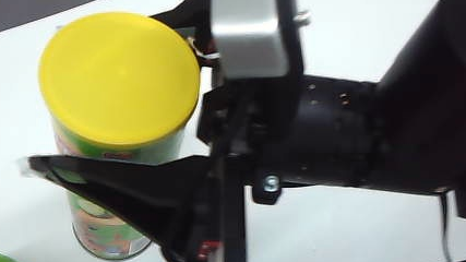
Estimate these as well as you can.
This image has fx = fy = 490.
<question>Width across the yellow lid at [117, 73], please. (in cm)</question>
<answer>About 6.9 centimeters, judging by the image.</answer>
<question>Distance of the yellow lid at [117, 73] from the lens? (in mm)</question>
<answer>Approximately 220 millimeters.</answer>
